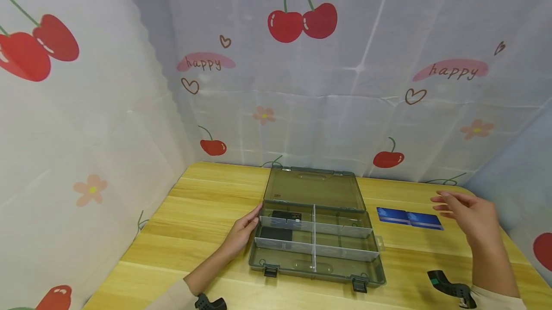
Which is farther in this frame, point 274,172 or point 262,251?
point 274,172

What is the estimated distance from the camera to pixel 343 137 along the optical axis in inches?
25.22

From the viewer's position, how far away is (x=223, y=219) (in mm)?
596

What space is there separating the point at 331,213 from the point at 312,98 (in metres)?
0.37

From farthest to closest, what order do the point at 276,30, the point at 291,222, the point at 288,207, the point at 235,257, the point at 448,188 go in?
1. the point at 448,188
2. the point at 288,207
3. the point at 291,222
4. the point at 235,257
5. the point at 276,30

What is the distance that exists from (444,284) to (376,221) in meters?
0.22

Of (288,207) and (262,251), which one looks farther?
(288,207)

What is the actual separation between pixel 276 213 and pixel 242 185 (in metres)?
0.17

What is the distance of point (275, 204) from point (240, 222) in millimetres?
135

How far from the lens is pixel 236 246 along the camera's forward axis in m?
0.48

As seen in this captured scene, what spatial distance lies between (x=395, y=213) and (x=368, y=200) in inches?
3.21

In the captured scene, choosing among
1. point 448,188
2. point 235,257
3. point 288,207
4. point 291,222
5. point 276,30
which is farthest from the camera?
point 448,188

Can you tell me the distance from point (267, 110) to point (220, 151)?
0.27m

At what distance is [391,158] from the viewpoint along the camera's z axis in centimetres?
68.3

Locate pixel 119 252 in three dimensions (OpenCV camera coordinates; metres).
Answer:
(-0.383, 0.267, 0.508)

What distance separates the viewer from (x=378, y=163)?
0.71 meters

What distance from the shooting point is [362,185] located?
74.0cm

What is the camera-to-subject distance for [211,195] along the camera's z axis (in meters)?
0.67

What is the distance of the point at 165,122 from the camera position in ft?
1.97

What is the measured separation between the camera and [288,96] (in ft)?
1.87

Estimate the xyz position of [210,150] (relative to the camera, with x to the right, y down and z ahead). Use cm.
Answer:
(-23.6, -1.7, 76.0)

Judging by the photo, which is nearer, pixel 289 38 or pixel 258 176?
pixel 289 38

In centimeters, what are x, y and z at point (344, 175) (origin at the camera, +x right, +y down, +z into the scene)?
(25.6, 8.2, 74.5)
